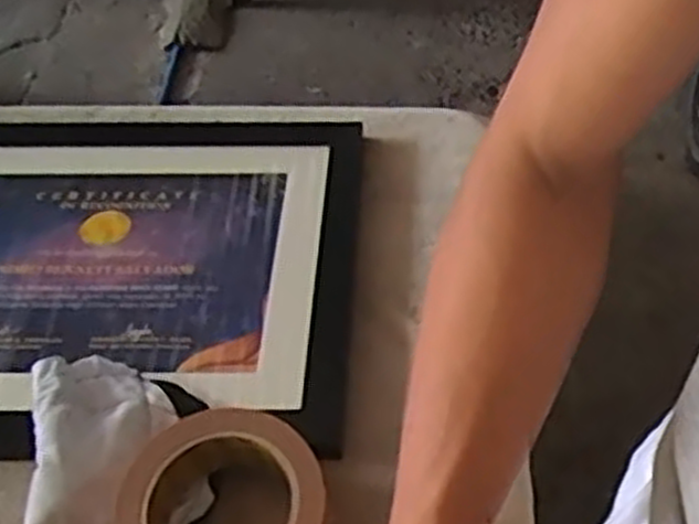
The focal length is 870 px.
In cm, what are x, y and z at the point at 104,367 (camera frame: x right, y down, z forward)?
(-15.7, 6.8, 58.4)

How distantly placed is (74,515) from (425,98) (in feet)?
6.06

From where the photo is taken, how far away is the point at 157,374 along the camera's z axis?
1.921ft

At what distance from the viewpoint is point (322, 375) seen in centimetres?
58.4

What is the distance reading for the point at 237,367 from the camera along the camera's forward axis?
0.59 metres

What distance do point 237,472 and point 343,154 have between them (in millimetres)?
292

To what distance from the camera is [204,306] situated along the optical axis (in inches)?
25.06

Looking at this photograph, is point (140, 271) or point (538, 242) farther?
point (140, 271)

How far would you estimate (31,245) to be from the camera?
0.69 meters

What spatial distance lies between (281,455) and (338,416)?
9.0cm

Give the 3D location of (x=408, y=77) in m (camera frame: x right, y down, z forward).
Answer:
(0.158, -0.492, 2.299)

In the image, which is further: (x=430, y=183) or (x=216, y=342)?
(x=430, y=183)

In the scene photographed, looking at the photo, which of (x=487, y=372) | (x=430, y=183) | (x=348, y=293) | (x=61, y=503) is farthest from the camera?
(x=430, y=183)

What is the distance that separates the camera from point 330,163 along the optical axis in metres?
0.72

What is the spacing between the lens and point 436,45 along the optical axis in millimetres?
2292

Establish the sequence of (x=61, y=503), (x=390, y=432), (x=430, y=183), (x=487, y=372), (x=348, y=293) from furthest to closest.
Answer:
1. (x=430, y=183)
2. (x=348, y=293)
3. (x=390, y=432)
4. (x=61, y=503)
5. (x=487, y=372)

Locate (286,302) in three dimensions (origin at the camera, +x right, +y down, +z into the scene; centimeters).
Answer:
(-4.4, 2.8, 63.1)

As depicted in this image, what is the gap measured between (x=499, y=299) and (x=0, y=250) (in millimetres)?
451

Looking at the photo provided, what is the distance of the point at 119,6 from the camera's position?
250.2cm

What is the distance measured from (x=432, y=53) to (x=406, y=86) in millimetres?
122

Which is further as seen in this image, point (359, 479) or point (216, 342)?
point (216, 342)

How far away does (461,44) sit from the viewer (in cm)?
229.2

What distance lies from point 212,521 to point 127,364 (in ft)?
0.40
